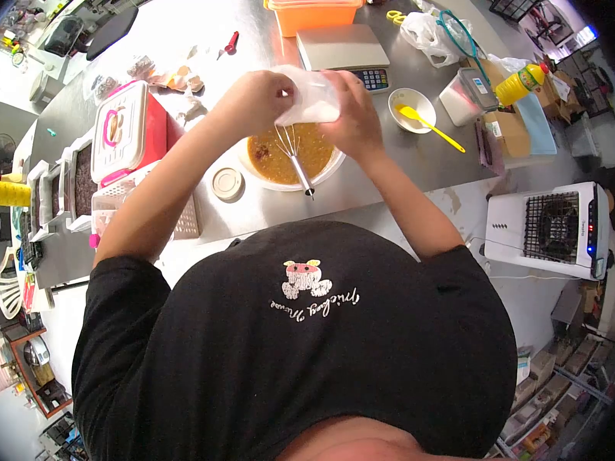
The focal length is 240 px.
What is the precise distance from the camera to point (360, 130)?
301mm

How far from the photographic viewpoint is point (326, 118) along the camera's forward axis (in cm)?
32.5

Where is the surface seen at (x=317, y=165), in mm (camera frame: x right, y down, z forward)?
(23, -140, 497)

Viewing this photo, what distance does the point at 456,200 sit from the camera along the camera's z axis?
1391 millimetres

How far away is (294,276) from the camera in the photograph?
0.690 feet

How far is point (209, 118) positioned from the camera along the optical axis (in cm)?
19.8

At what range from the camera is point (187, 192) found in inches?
8.56

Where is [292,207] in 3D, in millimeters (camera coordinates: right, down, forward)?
(-42, -62, 637)

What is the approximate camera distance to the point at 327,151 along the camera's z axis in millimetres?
500

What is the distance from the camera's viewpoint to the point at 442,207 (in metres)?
1.403

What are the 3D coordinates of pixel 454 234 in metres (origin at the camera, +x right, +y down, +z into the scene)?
(0.226, 0.005, 0.311)

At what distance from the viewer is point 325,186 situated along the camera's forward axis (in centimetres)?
66.2
